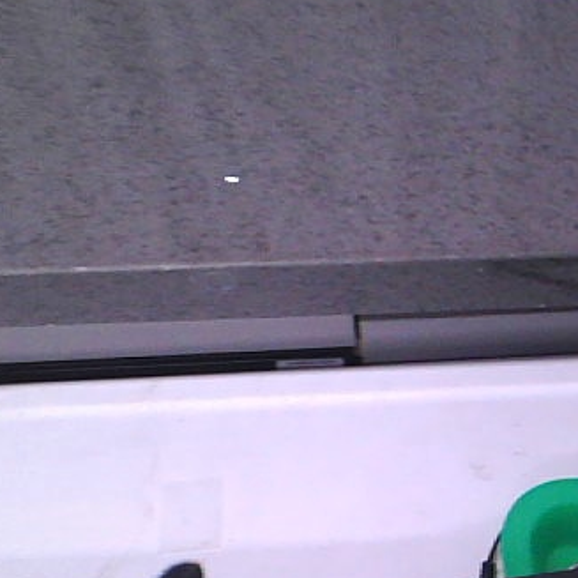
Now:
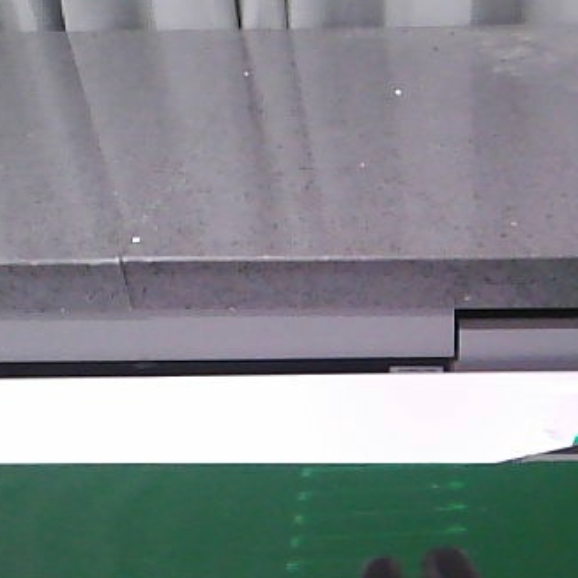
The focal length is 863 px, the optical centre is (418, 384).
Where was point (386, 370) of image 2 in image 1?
[270, 366]
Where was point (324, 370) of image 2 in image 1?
[190, 374]
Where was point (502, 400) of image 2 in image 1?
[417, 419]
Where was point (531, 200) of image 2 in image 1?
[447, 141]
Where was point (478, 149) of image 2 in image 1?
[376, 32]
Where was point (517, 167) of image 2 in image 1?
[429, 70]
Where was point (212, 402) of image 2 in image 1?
[45, 438]
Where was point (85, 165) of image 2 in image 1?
out of view
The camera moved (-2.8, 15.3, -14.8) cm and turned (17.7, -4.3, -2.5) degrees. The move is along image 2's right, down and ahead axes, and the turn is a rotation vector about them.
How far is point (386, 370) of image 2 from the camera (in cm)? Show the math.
In image 1: (270, 366)
Lens distortion: small
Without the rotation = (270, 366) rotated by (-17.7, 4.3, 2.5) degrees = (327, 633)
Shift in y = 633 - 370 = 263 px
Pixels from centre = 633 - 384 = 249 px
Depth = (focal length * move down - pixels from centre * move ahead) / shift = (863 * 15.3 - 249 * (-14.8)) / 263 = (13203.9 - (-3685.2)) / 263 = 16889.1 / 263 = 64.2 cm
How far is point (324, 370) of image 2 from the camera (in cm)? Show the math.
In image 1: (190, 374)
Lens distortion: small
Without the rotation = (190, 374) rotated by (-17.7, 4.3, 2.5) degrees = (245, 637)
Shift in y = 637 - 370 = 267 px
Pixels from centre = 637 - 384 = 253 px
Depth = (focal length * move down - pixels from centre * move ahead) / shift = (863 * 15.3 - 253 * (-14.8)) / 267 = (13203.9 - (-3744.4)) / 267 = 16948.3 / 267 = 63.5 cm
